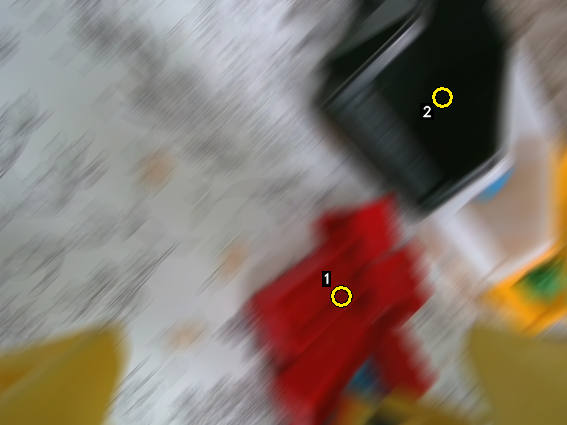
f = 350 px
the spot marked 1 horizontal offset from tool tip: 29 millimetres to the right.
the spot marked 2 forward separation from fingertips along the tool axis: 250 millimetres.
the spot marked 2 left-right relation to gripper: Right.
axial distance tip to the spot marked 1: 88 millimetres.
